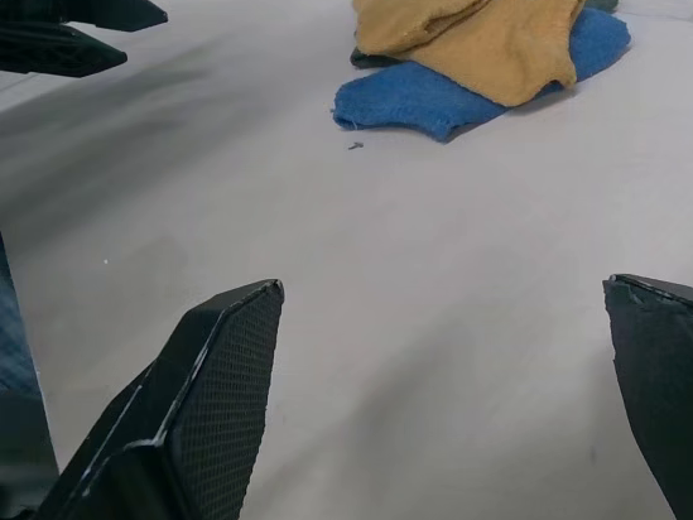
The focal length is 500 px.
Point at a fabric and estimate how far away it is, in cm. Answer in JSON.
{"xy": [506, 51], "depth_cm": 27.5}
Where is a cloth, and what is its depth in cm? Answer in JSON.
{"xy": [408, 9], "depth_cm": 32.2}
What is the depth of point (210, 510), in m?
0.065
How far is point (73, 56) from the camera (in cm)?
29.9
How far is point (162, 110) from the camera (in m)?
0.352
